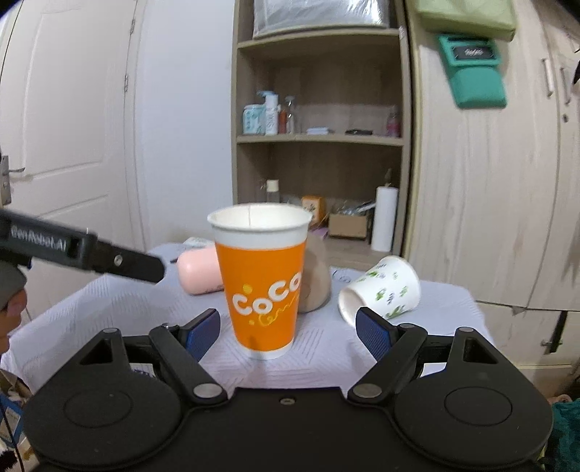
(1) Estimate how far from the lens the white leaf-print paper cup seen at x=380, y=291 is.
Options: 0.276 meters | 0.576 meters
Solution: 0.276 meters
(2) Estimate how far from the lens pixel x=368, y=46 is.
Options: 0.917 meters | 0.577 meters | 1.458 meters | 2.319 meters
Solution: 0.577 meters
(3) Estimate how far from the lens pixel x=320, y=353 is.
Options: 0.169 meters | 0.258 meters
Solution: 0.258 meters
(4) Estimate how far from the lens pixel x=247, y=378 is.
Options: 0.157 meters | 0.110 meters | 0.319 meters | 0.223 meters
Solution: 0.223 meters
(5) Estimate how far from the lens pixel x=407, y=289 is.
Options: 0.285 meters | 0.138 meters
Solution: 0.285 meters
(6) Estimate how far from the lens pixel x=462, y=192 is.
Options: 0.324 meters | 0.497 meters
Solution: 0.497 meters
